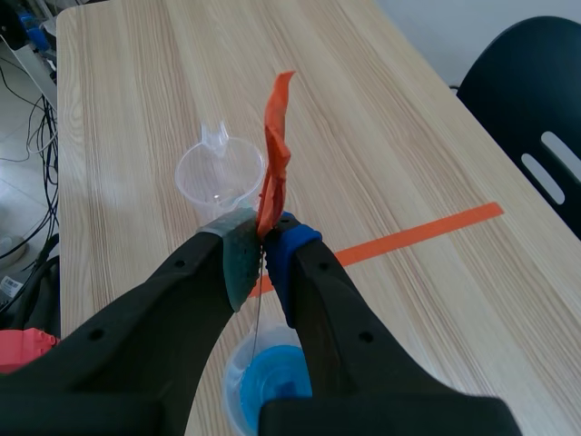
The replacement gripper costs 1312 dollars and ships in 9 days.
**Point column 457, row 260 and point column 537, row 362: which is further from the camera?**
point column 457, row 260

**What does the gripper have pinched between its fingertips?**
A thin orange strip

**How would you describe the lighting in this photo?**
The scene is evenly and brightly lit, so the tabletop is easy to see.

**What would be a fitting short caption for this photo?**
Robot gripper at work over a wooden table

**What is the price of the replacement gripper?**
1312 dollars

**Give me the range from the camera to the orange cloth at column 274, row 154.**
9.7 cm

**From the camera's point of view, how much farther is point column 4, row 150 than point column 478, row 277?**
103.0 cm

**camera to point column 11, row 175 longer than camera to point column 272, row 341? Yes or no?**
yes

